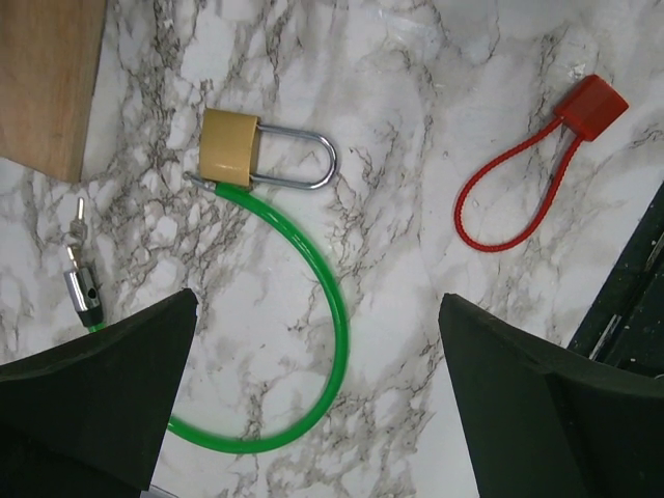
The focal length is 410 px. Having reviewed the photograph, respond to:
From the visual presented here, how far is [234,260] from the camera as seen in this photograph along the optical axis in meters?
0.368

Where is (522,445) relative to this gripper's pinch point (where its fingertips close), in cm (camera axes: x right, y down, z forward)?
(4.7, 2.2, -6.3)

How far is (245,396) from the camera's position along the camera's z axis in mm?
400

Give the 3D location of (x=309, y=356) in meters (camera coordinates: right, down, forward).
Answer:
(-0.023, 0.094, 0.375)

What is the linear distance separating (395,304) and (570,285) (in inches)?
5.40

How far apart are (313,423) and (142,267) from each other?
22.1 cm

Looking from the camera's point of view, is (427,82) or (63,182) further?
(63,182)

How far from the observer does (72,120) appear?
0.353m

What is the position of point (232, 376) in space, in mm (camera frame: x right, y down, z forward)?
(-100, 120, 397)

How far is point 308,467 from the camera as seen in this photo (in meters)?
0.404

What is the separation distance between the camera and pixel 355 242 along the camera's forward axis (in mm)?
342

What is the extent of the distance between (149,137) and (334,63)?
6.87 inches

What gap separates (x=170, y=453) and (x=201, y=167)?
0.313 meters

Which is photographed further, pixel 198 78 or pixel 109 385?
pixel 198 78

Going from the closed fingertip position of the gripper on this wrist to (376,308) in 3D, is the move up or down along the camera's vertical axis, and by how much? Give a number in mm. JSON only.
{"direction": "down", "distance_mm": 28}

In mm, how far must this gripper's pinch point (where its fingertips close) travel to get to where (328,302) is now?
201

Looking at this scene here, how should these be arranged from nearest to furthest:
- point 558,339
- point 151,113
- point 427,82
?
point 427,82 → point 558,339 → point 151,113

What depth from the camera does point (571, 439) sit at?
2.71 inches

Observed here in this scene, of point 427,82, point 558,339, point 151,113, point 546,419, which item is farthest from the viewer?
point 151,113

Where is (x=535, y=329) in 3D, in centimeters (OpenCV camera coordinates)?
(16.4, 6.1, 32.9)

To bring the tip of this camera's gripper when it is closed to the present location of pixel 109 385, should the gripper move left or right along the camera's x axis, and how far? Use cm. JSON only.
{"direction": "left", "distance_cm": 4.6}

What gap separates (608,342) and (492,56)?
24.1cm

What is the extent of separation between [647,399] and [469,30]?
30.2 centimetres

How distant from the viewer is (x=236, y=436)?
0.413 metres

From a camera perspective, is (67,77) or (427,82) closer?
(427,82)

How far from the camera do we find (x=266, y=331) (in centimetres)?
37.8

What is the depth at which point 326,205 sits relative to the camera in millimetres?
339
